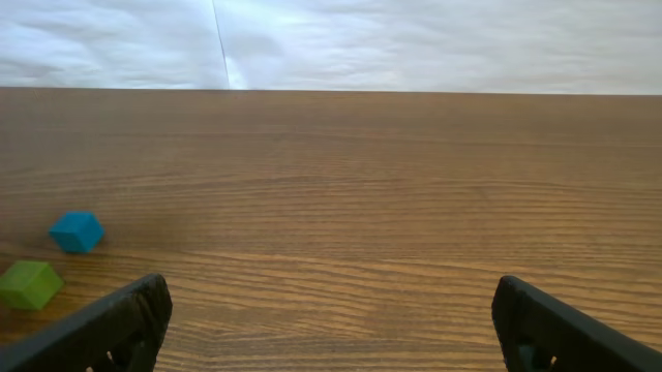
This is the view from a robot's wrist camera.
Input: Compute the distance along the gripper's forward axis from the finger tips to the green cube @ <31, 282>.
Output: 11.1 cm.
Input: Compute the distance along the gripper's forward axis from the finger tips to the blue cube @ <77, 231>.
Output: 16.8 cm.
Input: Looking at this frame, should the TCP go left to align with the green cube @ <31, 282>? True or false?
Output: True.
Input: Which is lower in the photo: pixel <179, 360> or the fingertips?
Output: Pixel <179, 360>.
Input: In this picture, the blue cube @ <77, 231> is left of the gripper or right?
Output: Left.
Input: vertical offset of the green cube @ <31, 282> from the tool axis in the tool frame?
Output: Down 10.7 cm.
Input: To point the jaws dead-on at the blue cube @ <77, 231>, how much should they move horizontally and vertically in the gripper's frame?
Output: Left 22.8 cm, down 10.1 cm.
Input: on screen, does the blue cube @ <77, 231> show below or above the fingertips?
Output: Above.
